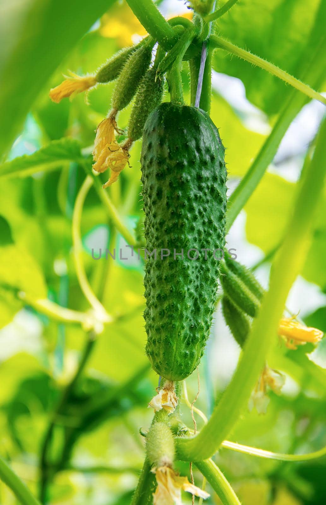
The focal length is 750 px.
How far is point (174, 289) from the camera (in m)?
0.274
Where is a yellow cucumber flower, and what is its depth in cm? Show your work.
Pixel: (109, 150)
Edge pixels: (106, 118), (112, 183)
Size in pixels = sqrt((112 - 106)**2 + (183 - 118)**2) = 65 px
Physical size ~ 2.6 cm
Depth = focal length * physical size / size in pixels = 750 * 2.6 / 65 = 30.0 cm
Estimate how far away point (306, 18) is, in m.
0.390
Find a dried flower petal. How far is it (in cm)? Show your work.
Pixel: (71, 87)
Edge pixels: (49, 96), (94, 77)
Size in pixels = sqrt((94 - 49)**2 + (96 - 77)**2) = 49 px
Physical size ~ 2.1 cm
Depth = focal length * physical size / size in pixels = 750 * 2.1 / 49 = 32.1 cm
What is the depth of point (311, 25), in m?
0.387
